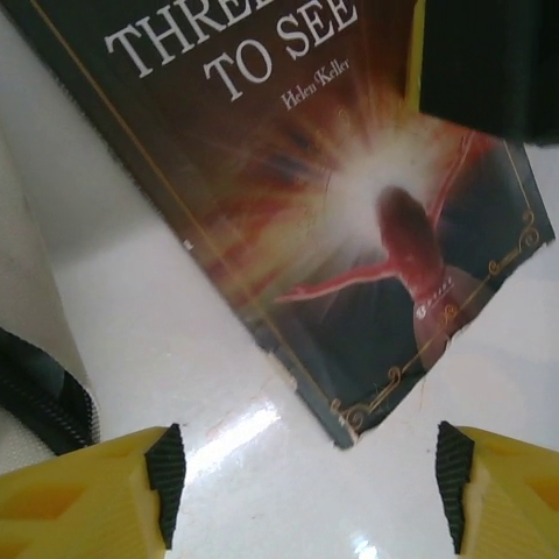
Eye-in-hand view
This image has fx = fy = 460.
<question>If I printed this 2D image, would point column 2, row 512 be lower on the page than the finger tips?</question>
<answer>yes</answer>
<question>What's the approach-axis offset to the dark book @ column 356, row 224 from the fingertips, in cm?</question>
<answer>10.4 centimetres</answer>
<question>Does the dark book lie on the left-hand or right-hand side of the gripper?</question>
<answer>right</answer>
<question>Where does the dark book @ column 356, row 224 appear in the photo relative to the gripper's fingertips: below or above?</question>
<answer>above</answer>
